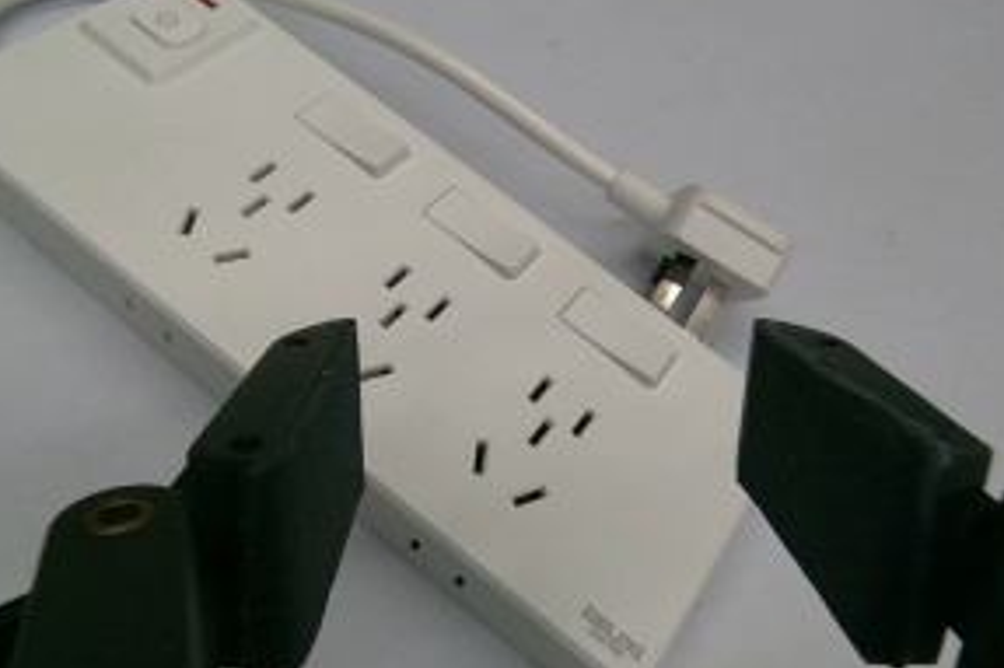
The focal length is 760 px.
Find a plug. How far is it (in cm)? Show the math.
Position in the image: (718, 250)
Endpoints: (609, 199), (759, 295)
Apparent span = √((759 - 609)² + (295 - 199)²) = 178 px
True span ≈ 5.0 cm
Depth = focal length × true span / apparent span = 760 × 5.0 / 178 = 21.3 cm
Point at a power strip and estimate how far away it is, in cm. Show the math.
Position in the image: (208, 173)
Endpoints: (37, 38), (709, 575)
Apparent span = √((709 - 37)² + (575 - 38)²) = 860 px
True span ≈ 21.1 cm
Depth = focal length × true span / apparent span = 760 × 21.1 / 860 = 18.6 cm
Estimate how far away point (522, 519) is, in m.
0.164
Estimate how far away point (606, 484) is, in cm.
17.3
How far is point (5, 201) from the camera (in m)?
0.182
